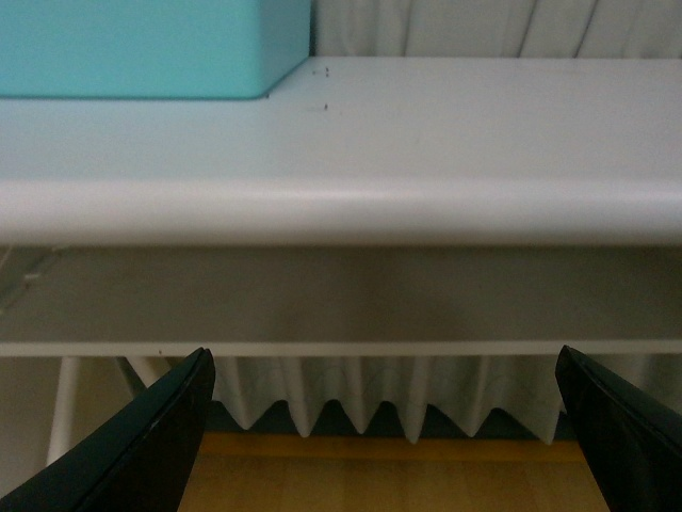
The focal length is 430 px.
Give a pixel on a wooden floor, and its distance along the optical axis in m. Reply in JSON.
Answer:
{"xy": [383, 474], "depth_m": 0.825}

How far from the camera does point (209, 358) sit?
98 mm

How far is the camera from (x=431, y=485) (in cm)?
80.7

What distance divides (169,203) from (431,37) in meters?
0.437

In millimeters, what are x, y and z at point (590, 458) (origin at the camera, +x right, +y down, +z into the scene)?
(51, 40, 86)

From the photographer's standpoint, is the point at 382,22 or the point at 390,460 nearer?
the point at 382,22

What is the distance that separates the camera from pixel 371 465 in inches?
32.94

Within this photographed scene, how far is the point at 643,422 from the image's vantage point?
0.073 m

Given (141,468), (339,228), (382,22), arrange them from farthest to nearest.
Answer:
(382,22)
(339,228)
(141,468)

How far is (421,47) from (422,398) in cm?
61.5

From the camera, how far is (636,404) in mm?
77

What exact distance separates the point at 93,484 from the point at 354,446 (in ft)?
2.858

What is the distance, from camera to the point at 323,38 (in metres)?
0.477

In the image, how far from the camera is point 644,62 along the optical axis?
1.565 ft

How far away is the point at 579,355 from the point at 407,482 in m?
0.829

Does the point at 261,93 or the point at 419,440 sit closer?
the point at 261,93

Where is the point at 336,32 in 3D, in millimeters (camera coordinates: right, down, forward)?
(-5, -257, 473)

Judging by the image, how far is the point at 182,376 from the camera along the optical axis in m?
0.086
